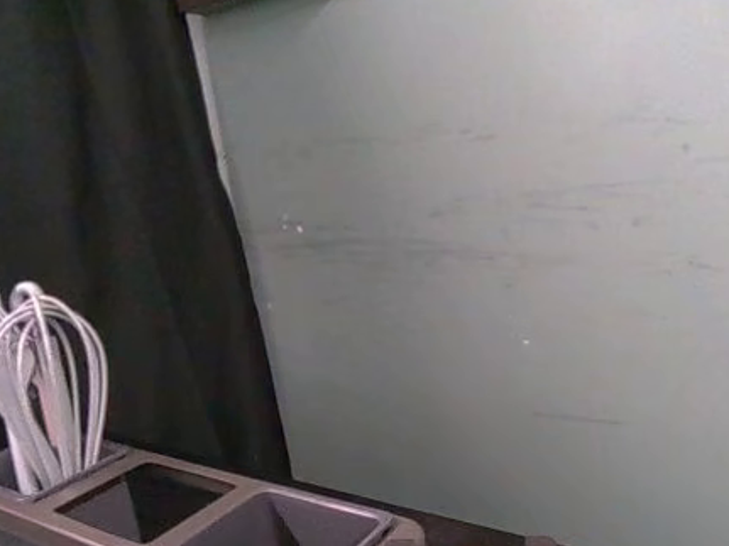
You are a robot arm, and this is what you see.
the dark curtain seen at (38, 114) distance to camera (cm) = 83
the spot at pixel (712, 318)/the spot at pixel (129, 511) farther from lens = spot at pixel (712, 318)
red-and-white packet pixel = Not in view.
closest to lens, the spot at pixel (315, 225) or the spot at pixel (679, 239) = spot at pixel (679, 239)
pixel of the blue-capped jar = Can't see any blue-capped jar.
